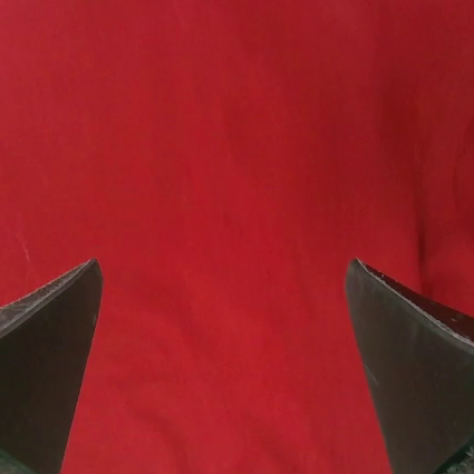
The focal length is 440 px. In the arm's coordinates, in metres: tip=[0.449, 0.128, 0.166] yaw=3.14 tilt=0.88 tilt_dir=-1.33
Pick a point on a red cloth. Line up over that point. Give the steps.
Red cloth: at (221, 122)
Where the gripper would land: (284, 240)
Offset right in the picture: about -0.041 m
Offset up in the picture: about 0.079 m
Picture right, in the arm's axes = (cos(yaw), sin(yaw)) = (cos(3.14), sin(3.14)) = (-1.000, 0.002)
Picture up, in the arm's axes = (-sin(yaw), cos(yaw)) = (-0.002, -1.000)
Move = offset right * picture right + offset up * picture up = -0.041 * (-1.000, 0.002) + 0.079 * (-0.002, -1.000) = (0.041, -0.079) m
New position = tip + move = (0.449, 0.128) + (0.041, -0.079) = (0.490, 0.049) m
Length of the move = sqrt(0.041^2 + (-0.079)^2) = 0.089 m
Lined up already (within 0.02 m)? 0.089 >= 0.02, so no
